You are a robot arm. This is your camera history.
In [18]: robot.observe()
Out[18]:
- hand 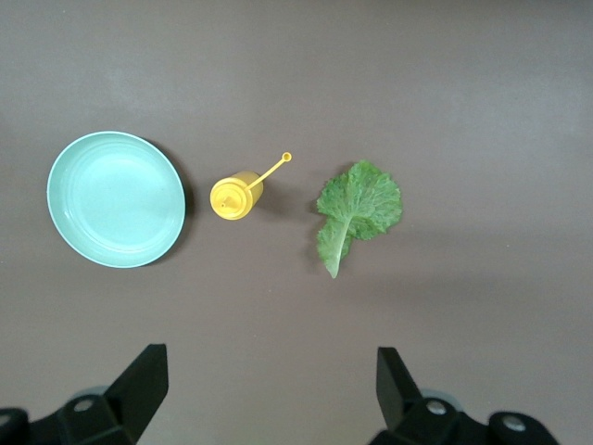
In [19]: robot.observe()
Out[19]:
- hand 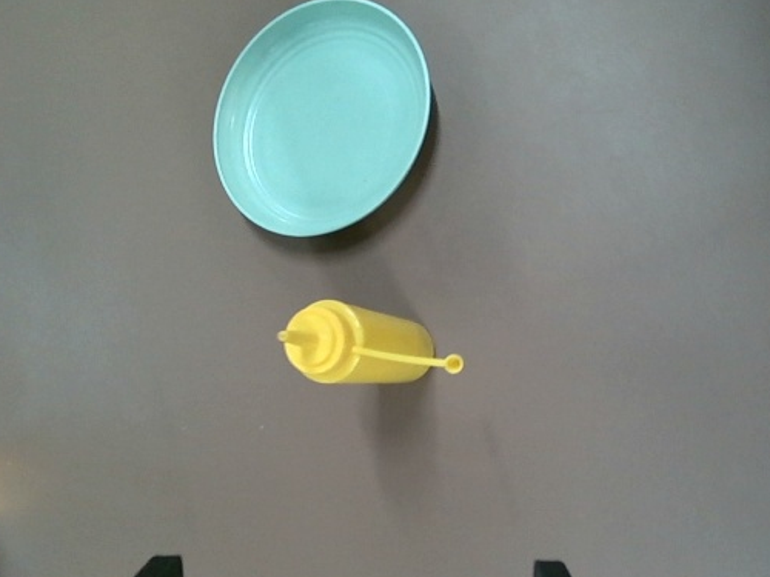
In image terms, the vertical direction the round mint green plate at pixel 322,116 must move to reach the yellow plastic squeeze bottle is down.
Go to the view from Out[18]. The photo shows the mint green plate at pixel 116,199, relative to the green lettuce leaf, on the left.
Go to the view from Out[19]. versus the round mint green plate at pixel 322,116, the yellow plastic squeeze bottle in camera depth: closer
